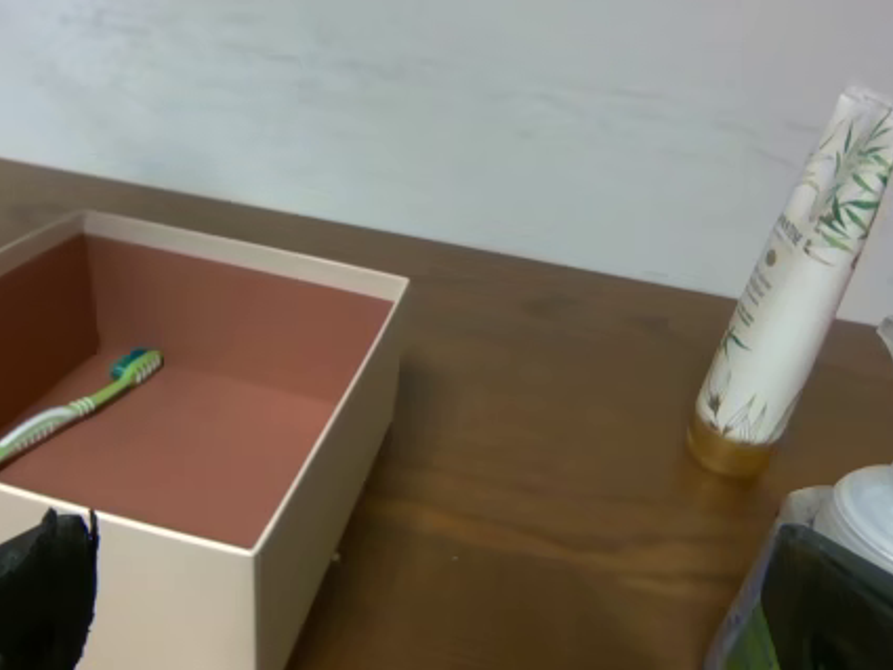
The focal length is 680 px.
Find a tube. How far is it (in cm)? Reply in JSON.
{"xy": [765, 351], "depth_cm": 34.0}
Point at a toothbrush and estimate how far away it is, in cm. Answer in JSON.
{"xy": [141, 362], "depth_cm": 39.2}
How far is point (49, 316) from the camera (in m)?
0.360
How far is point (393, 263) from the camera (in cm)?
56.7
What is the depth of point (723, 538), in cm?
34.1
